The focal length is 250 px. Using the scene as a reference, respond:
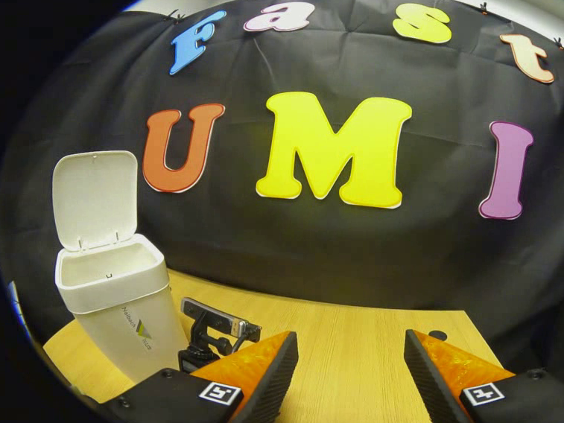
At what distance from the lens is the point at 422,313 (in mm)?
567

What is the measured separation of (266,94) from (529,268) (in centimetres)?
102.5

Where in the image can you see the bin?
[113,293]

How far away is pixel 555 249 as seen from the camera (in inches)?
14.80

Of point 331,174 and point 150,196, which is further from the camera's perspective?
point 150,196

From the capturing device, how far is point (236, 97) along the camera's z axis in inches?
24.49

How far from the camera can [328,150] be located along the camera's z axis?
557mm

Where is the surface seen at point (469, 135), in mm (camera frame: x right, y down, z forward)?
(462, -245, 450)

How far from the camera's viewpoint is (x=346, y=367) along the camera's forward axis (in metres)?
0.39

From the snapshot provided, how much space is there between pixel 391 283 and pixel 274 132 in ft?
1.85

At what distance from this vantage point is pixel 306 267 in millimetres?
634

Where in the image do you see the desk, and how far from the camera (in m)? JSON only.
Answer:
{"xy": [359, 395], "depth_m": 0.308}

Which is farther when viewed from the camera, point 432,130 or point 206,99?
point 206,99

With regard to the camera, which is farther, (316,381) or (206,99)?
(206,99)

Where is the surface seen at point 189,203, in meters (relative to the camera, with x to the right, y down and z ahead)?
(-0.293, -0.032, 0.708)

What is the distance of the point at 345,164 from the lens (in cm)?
55.2

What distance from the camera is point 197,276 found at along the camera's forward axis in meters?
0.77

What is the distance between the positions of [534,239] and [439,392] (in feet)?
2.58

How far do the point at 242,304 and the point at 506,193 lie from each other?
0.84 metres
